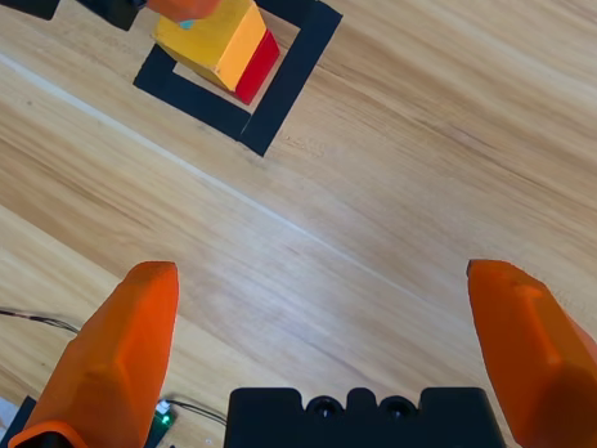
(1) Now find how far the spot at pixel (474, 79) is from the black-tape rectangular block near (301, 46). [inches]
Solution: around 4.3 in
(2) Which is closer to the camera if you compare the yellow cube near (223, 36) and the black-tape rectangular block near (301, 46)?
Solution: the yellow cube
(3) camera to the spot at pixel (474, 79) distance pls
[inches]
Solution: around 12.4 in
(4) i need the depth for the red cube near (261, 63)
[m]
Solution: around 0.306 m
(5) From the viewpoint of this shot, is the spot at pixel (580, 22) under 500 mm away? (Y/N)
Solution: Y
